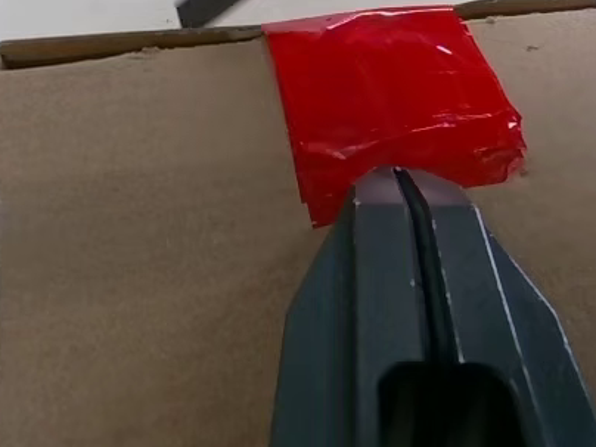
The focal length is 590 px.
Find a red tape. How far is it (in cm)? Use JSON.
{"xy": [393, 106], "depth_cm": 11.2}
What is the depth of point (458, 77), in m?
0.119
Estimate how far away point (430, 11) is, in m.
0.132
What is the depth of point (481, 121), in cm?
11.4
